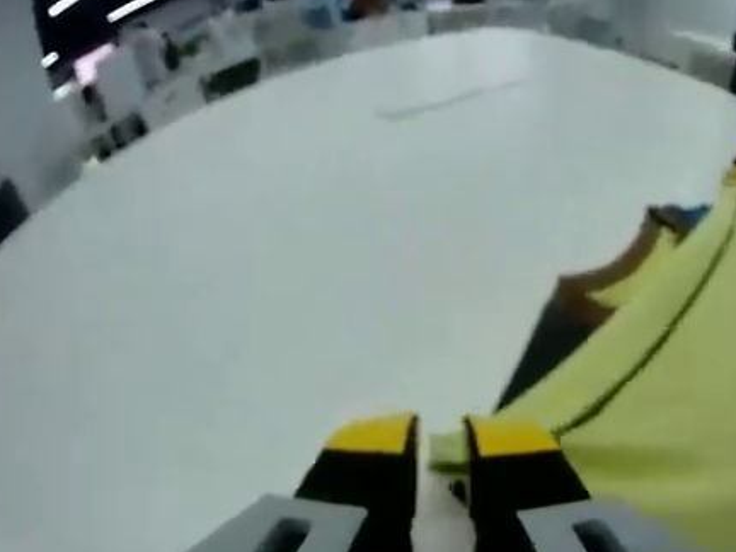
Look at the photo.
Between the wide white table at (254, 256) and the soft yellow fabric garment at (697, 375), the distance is 317 millimeters.
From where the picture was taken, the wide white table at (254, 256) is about 286 millimeters away.
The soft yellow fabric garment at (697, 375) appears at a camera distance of 129 millimeters.
